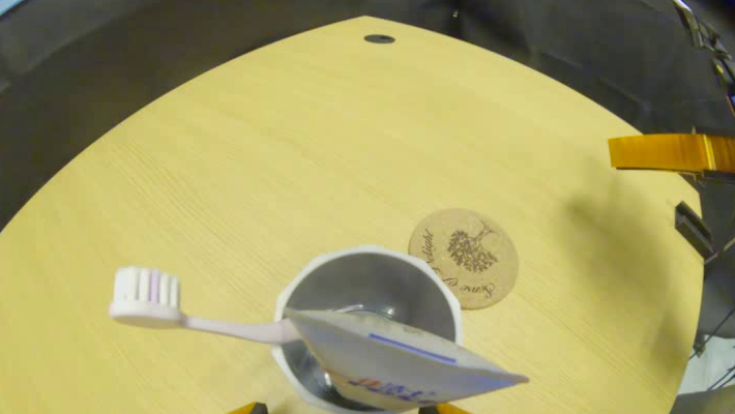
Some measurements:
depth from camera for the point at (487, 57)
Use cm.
58.5 cm.
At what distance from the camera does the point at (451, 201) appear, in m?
Close to 0.326 m.
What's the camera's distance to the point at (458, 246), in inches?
It's about 11.3 in away.
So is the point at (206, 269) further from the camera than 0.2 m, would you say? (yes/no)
yes
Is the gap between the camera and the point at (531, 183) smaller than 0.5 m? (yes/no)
yes
